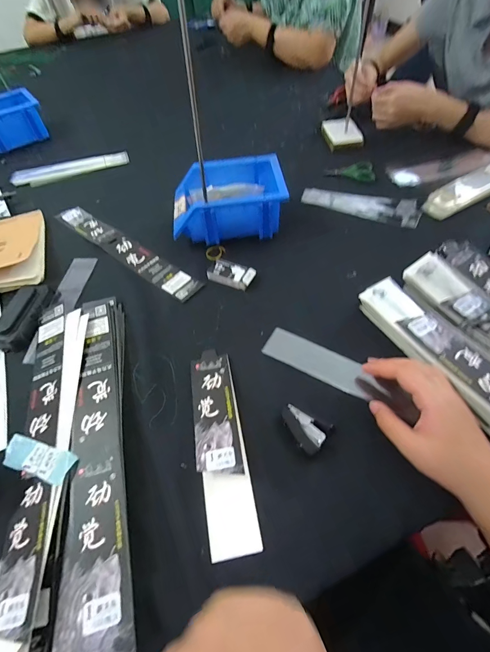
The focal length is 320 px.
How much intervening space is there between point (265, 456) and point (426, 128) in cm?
75.6

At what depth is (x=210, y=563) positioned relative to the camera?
283 mm

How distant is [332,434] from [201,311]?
0.782 ft

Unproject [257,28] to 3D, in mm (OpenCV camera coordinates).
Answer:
(38, -906, 972)

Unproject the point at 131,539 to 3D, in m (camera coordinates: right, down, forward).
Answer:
(-0.104, 0.196, 0.291)

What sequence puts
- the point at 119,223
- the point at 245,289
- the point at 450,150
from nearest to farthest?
the point at 245,289
the point at 119,223
the point at 450,150

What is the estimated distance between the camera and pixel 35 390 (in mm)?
382

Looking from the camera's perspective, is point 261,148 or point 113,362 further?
point 261,148

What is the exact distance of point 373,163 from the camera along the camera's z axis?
2.084 feet

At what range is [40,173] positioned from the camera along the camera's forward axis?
0.683m

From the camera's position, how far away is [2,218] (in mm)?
583

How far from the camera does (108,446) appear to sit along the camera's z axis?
327 millimetres

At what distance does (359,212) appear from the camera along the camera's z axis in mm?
549

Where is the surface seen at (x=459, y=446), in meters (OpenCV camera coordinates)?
(0.196, 0.110, 0.288)

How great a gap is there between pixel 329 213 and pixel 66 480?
53.3 centimetres

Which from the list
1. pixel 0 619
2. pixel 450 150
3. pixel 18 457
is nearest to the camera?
pixel 0 619

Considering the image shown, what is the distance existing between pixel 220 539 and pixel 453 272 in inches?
16.52

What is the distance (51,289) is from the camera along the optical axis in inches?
18.74

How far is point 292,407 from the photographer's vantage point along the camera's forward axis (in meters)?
0.344

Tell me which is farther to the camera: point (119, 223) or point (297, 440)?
point (119, 223)

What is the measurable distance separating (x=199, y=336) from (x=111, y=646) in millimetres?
297

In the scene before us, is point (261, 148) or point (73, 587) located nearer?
point (73, 587)

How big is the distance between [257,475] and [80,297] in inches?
13.83
